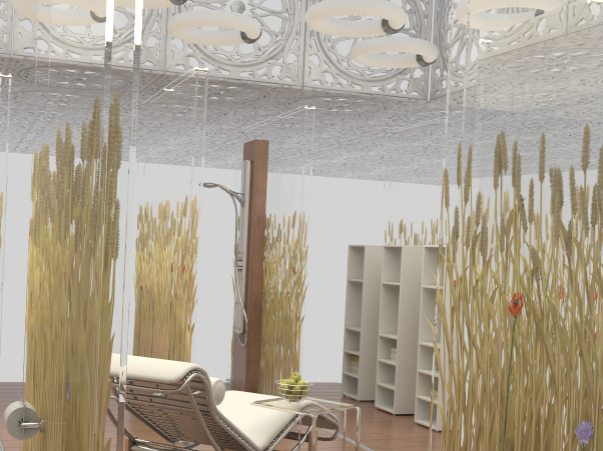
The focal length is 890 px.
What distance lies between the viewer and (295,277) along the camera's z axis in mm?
7522

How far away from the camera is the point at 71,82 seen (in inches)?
106

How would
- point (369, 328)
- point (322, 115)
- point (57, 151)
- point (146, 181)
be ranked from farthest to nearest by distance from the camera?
point (322, 115) → point (369, 328) → point (146, 181) → point (57, 151)

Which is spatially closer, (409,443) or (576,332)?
(576,332)

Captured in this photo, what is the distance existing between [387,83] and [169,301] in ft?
9.96

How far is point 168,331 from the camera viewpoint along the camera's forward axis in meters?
6.43

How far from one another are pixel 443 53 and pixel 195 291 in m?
3.52

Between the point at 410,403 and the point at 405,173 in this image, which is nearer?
the point at 410,403

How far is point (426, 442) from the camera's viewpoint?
660cm

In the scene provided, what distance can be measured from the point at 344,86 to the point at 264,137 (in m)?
0.93

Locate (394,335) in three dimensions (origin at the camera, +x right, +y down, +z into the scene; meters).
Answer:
(0.81, 0.98, 7.91)

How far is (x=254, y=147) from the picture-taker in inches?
325

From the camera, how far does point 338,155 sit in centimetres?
1265

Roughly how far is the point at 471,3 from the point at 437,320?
1048 mm

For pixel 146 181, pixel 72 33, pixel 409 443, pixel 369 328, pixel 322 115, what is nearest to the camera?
pixel 72 33

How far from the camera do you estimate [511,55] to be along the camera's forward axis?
2.77 m

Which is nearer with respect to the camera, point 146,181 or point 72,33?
point 72,33

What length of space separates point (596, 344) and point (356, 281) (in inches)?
251

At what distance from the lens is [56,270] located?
2.83 meters

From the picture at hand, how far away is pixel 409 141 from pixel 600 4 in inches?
238

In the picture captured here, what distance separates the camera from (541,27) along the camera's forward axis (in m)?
2.65

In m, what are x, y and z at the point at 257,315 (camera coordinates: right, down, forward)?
(-0.41, 0.84, 8.22)

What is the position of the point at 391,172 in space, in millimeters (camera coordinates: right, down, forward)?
(858, -508, 8748)
